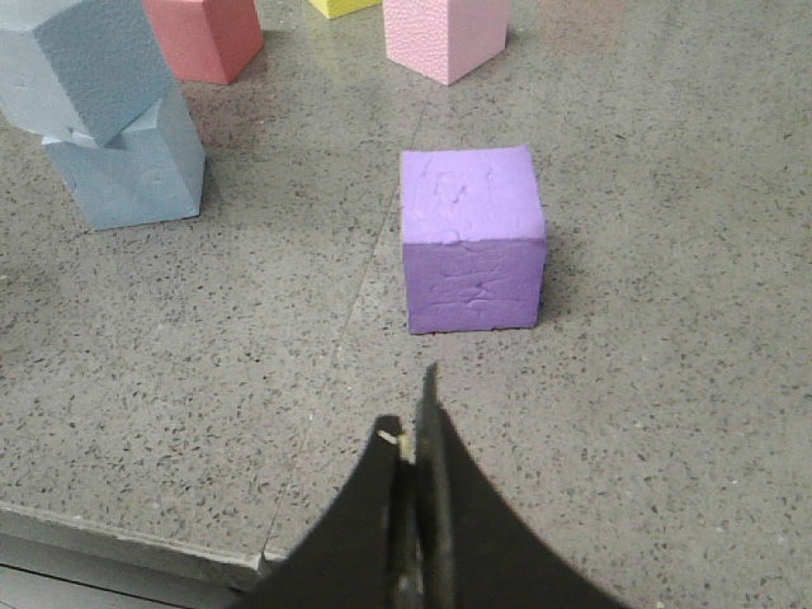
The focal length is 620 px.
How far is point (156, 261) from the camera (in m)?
0.336
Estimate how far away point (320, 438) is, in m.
0.258
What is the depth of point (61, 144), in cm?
31.3
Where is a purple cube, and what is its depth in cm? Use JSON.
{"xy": [475, 229], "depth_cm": 25.0}
